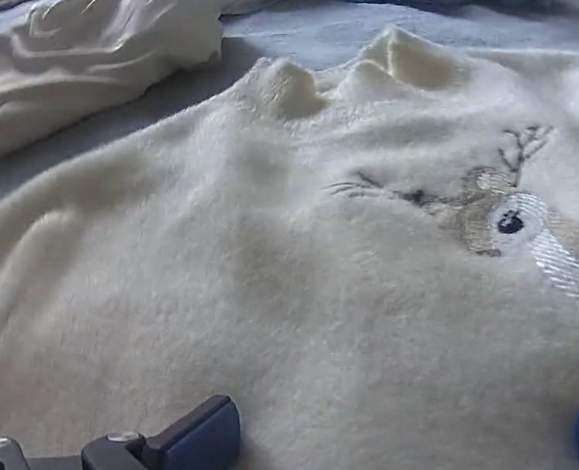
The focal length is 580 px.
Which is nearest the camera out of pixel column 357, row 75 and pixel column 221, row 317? pixel column 221, row 317
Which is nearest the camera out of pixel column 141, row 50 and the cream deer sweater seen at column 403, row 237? cream deer sweater seen at column 403, row 237
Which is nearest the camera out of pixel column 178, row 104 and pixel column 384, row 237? pixel column 384, row 237
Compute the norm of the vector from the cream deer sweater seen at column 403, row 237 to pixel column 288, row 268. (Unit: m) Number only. 0.042
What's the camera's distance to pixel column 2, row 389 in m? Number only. 0.175
